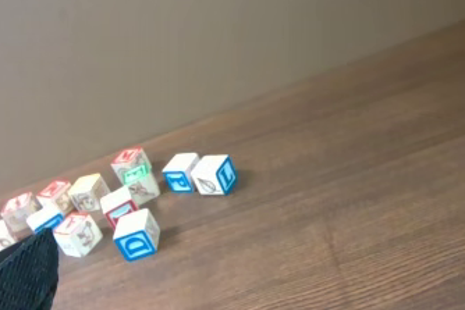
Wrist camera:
<question>If a printed copy of the photo were rotated by 180 degrees twice, where would the blue-edged cube at column 135, row 237 be, right or left?</question>
<answer>Left.</answer>
<question>For a person standing where the camera is and facing the same way, which hand, right or left, is farther from the red-faced cube at column 117, row 203?</question>
<answer>Right.</answer>
